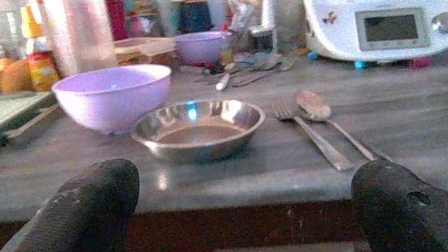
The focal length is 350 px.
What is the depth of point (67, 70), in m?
0.566
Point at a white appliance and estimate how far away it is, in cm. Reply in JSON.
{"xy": [389, 6], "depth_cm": 62.4}
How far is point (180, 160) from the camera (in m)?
0.335
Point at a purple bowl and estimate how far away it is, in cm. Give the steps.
Position in the image: (110, 95)
Edge pixels: (59, 105), (167, 95)
Size in the image = √((167 - 59)² + (105 - 95)²) = 108 px
Physical size ≈ 12.7 cm
Depth = focal length × physical size / size in the image = 350 × 12.7 / 108 = 41.2 cm
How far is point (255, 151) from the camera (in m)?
0.350
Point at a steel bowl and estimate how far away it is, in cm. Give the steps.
Position in the image: (198, 128)
Edge pixels: (131, 135), (259, 127)
Size in the image = √((259 - 131)² + (135 - 127)²) = 128 px
Physical size ≈ 13.1 cm
Depth = focal length × physical size / size in the image = 350 × 13.1 / 128 = 35.8 cm
